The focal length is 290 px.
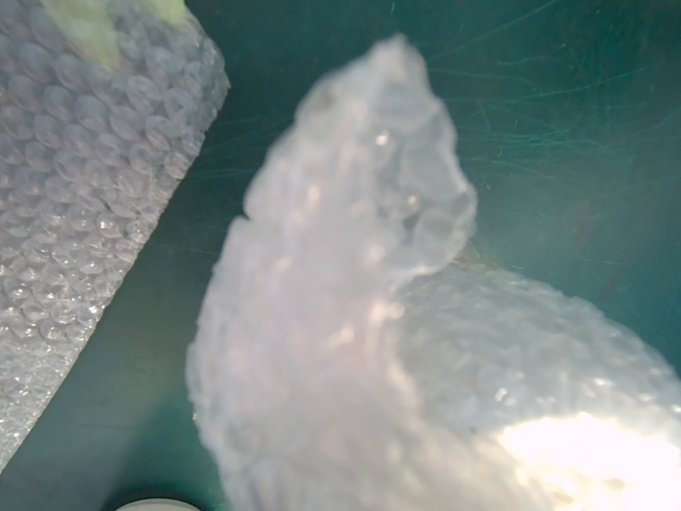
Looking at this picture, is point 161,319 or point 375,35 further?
point 161,319

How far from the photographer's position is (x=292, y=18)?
4.00 inches

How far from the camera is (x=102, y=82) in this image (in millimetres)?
89

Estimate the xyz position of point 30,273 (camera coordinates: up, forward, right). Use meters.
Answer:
(-0.007, 0.108, -0.128)

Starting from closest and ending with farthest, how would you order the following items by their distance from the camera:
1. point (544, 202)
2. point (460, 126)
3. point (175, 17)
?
point (175, 17) < point (460, 126) < point (544, 202)

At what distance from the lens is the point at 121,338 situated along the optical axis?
0.131 metres

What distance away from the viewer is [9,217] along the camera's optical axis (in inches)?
3.92

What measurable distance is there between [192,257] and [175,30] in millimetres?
79

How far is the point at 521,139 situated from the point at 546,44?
33 mm

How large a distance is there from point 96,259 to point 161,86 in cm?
7.1

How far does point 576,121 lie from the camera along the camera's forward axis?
13.6 cm

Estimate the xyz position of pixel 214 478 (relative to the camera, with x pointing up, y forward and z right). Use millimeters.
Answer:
(-138, 180, -84)

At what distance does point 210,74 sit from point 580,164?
16.8 centimetres

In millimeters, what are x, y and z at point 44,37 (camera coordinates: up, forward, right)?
(62, 82, -91)

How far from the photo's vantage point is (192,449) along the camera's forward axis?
16.7cm

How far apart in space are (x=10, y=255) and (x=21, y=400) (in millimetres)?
82

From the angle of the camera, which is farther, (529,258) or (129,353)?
(529,258)

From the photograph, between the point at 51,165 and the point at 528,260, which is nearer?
the point at 51,165

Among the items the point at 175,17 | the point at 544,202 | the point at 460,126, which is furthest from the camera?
the point at 544,202

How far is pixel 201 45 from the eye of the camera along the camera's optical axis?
0.097 meters

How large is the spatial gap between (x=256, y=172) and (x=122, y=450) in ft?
0.568

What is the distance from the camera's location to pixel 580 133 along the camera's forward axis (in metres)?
0.139

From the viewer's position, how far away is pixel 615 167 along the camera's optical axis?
0.489ft
